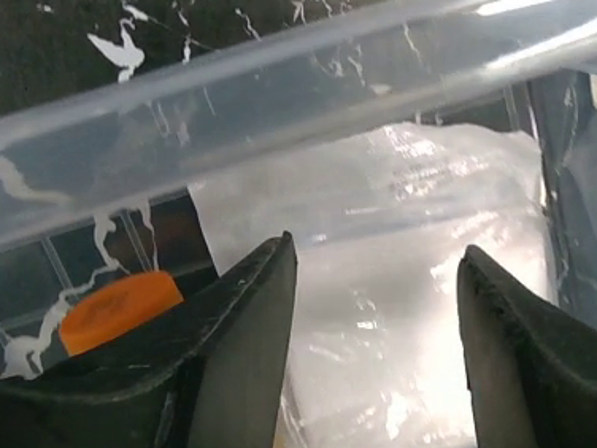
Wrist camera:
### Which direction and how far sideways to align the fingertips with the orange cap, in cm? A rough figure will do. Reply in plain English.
6 cm to the left to line up with the orange cap.

